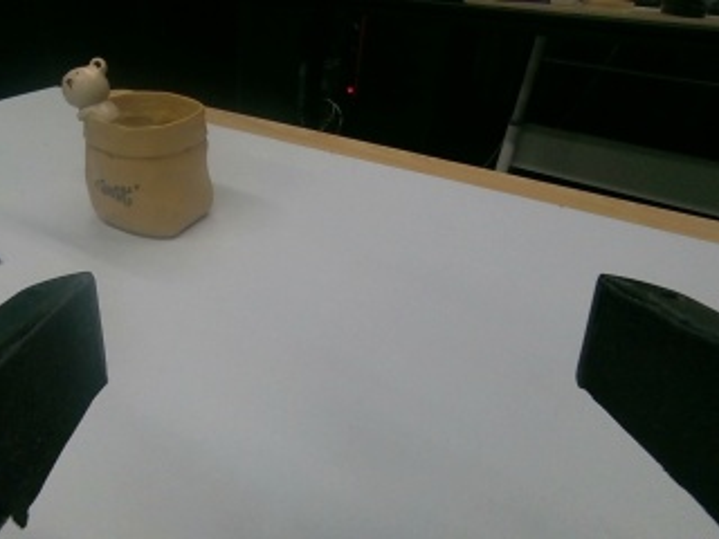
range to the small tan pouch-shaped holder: 289mm
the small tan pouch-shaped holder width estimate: 76mm
